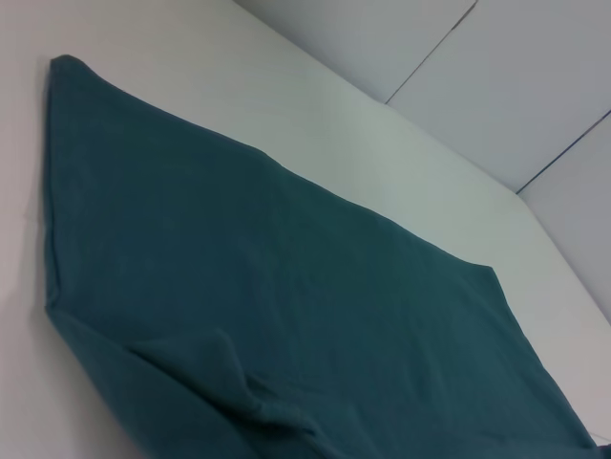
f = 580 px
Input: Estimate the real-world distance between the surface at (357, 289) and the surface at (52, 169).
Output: 24.6 cm
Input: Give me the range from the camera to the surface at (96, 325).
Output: 27.3 cm
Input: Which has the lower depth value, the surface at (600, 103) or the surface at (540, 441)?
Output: the surface at (540, 441)
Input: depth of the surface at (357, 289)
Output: 46.9 cm
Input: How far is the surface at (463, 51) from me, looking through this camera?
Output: 91.1 cm
